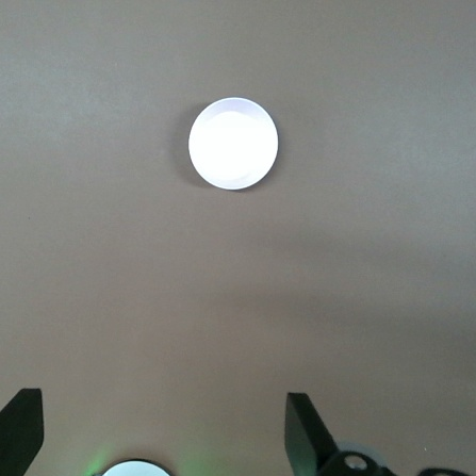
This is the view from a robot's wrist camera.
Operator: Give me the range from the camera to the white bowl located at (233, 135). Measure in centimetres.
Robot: around 58.8 centimetres
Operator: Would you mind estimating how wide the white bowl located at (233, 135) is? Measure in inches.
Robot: around 4.8 inches
